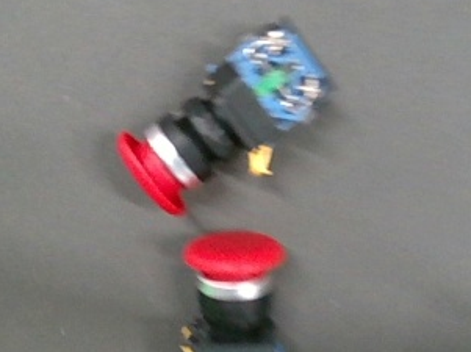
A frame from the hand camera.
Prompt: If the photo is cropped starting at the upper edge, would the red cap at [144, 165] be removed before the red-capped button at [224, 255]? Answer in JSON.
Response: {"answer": "yes"}

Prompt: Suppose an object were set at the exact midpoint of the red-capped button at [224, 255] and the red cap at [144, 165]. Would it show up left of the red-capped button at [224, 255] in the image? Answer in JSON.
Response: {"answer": "yes"}

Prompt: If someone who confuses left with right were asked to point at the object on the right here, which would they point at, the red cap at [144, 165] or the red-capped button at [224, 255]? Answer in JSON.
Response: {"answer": "the red cap"}

